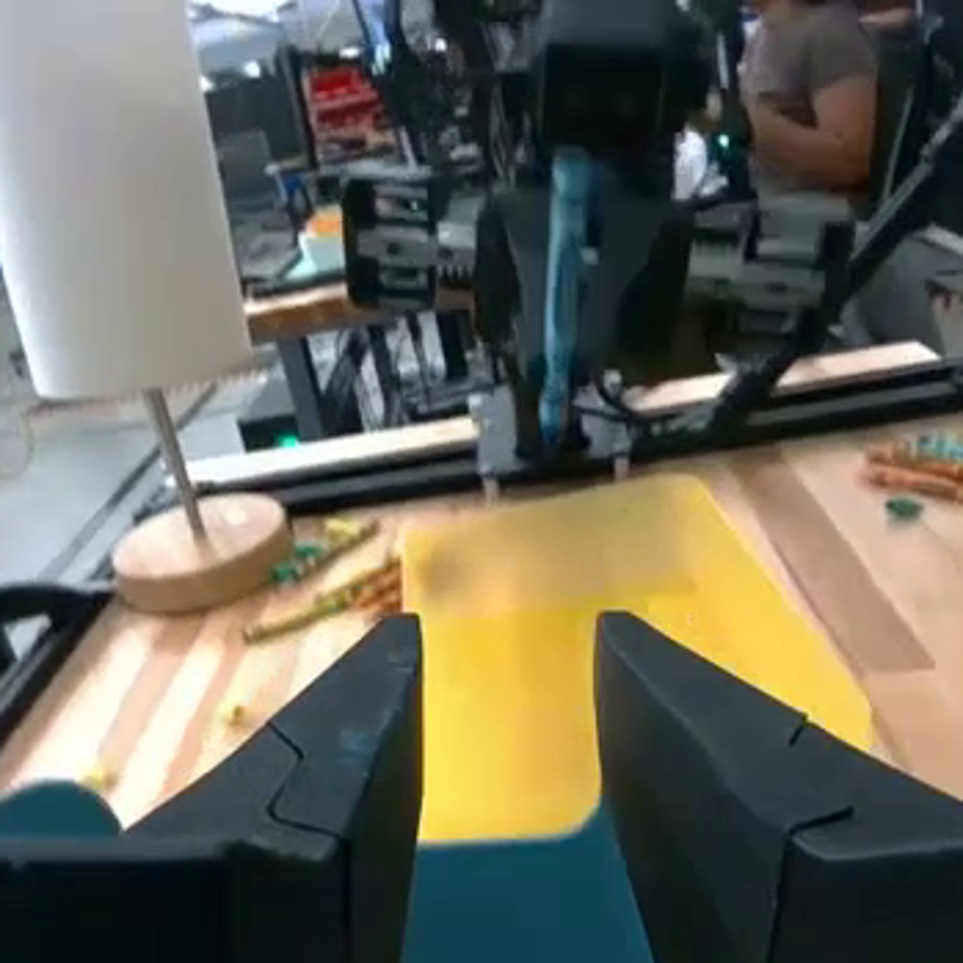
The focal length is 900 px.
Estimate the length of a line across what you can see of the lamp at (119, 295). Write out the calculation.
Real size ≈ 14.4 cm
Edges: (17, 320), (232, 268)
Apparent size = √((232 - 17)² + (320 - 268)²) = 221 px
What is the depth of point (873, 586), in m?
0.531
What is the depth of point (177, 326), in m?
0.588
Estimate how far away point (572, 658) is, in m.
0.527
